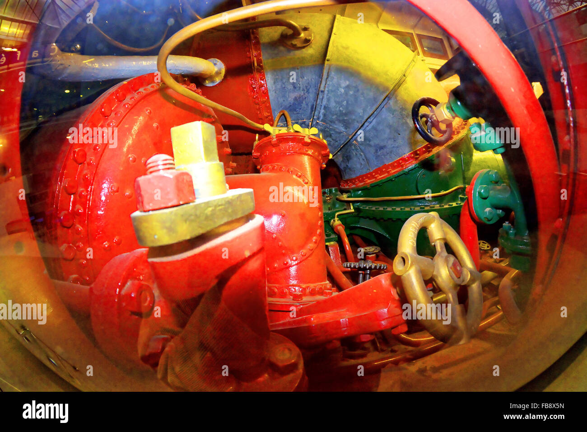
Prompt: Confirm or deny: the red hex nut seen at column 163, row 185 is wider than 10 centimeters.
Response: Nope.

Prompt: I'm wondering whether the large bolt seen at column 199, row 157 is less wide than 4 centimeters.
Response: Nope.

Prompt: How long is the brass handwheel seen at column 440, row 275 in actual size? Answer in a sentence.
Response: That's around 24.8 centimeters.

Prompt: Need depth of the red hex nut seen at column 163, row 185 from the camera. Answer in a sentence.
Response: The camera is 32.2 centimeters from the red hex nut seen at column 163, row 185.

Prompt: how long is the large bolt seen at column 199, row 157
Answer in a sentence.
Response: It's 9.7 centimeters long.

